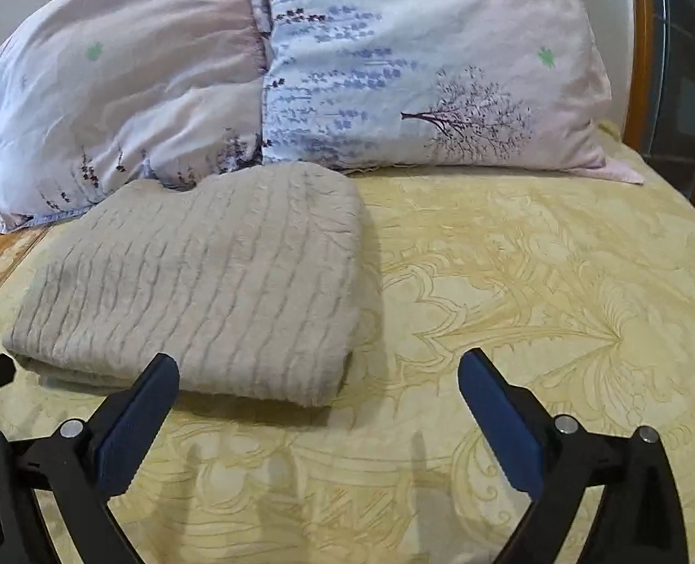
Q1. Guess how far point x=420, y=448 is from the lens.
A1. 0.145 m from the camera.

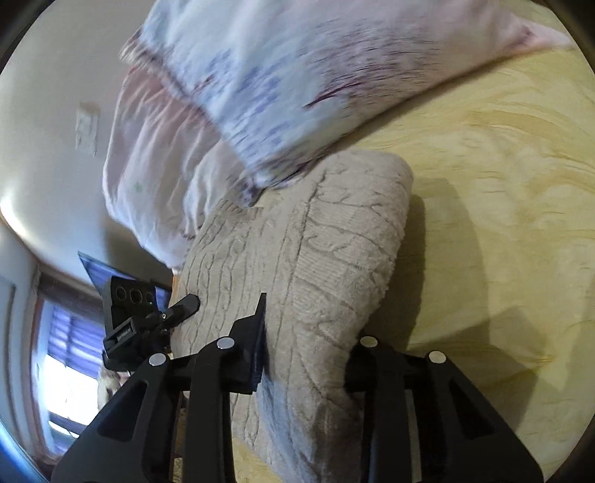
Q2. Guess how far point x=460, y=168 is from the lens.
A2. 0.123 m from the camera.

